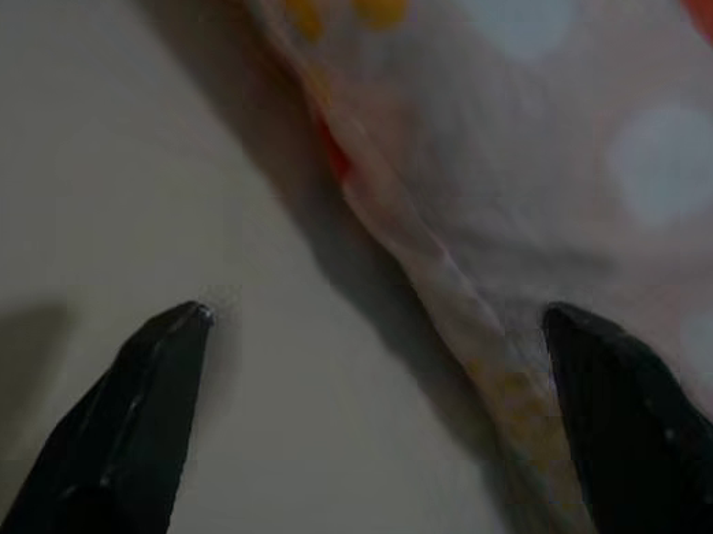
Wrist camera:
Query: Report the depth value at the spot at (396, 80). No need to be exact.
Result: Approximately 15 cm.
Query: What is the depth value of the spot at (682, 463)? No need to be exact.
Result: That's 7 cm.
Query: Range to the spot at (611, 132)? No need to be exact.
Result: Depth: 14 cm.
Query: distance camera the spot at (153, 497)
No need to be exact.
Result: Roughly 8 cm.
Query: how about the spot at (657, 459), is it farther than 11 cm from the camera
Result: No.
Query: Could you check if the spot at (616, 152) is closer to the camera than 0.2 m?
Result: Yes.
